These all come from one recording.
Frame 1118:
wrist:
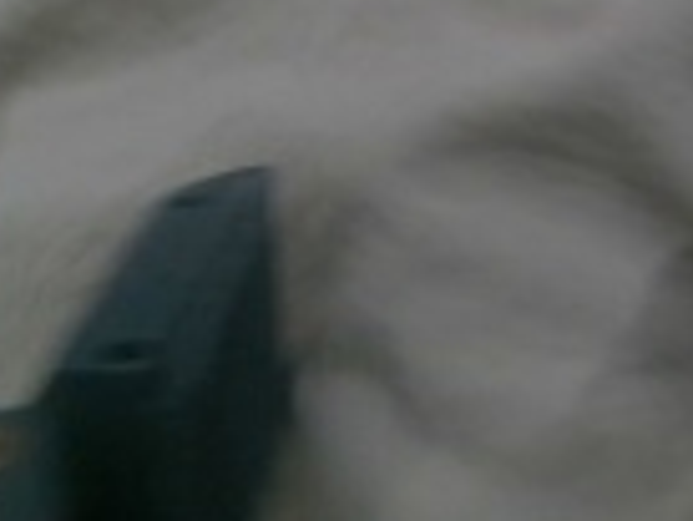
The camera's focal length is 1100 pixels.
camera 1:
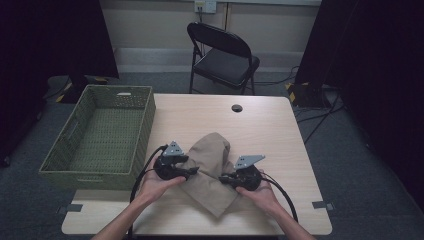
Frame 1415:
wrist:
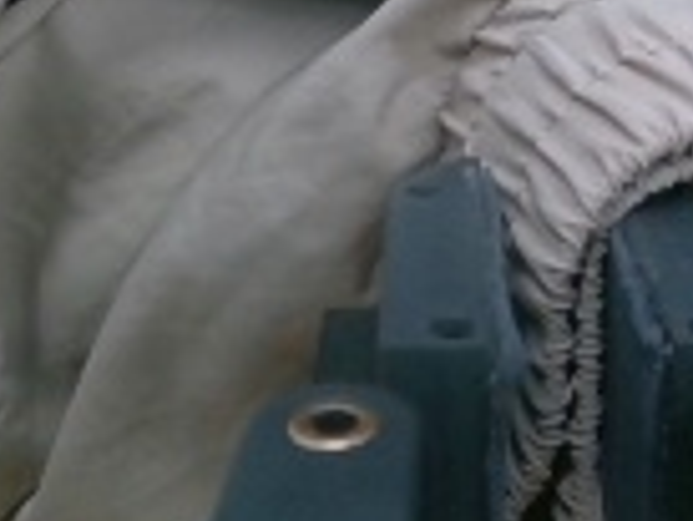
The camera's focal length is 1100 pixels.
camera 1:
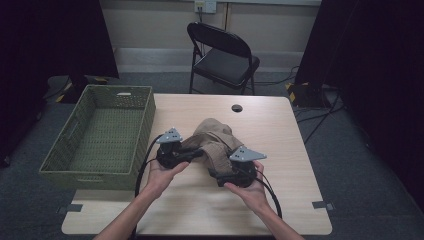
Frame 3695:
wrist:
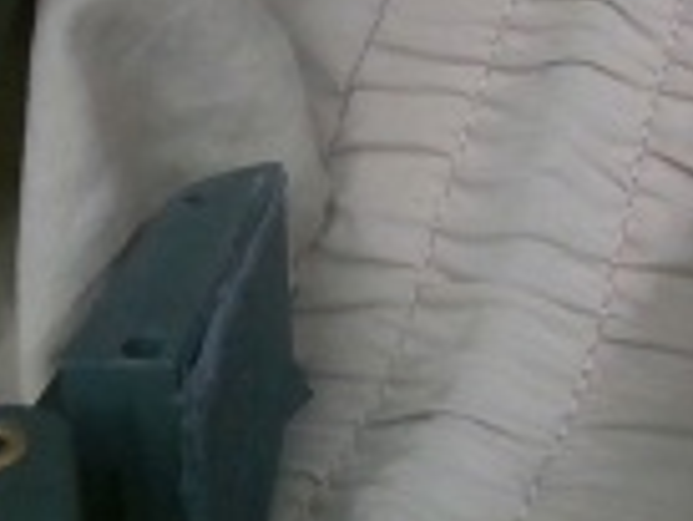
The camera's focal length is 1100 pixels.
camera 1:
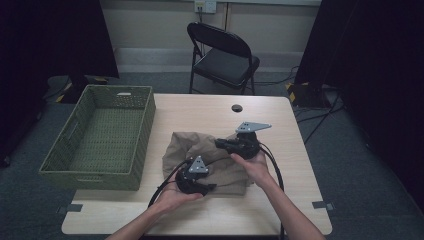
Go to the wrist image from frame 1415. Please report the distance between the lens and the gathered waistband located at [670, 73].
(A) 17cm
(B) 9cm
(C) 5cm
(B) 9cm
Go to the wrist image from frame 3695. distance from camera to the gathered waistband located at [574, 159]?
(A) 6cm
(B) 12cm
(B) 12cm
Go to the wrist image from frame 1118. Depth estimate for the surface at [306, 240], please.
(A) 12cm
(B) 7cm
(A) 12cm
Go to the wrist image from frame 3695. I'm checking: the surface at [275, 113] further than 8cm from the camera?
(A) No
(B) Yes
(B) Yes
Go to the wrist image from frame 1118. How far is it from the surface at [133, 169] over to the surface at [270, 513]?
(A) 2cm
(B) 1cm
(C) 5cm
(C) 5cm
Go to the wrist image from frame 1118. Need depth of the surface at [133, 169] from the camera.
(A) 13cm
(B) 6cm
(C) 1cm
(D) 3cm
(A) 13cm
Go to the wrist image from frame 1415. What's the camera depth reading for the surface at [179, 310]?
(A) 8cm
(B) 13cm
(B) 13cm
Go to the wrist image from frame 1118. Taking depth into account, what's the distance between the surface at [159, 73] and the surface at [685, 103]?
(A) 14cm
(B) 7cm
(B) 7cm
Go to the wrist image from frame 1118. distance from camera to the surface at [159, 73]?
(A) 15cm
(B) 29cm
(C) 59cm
(A) 15cm
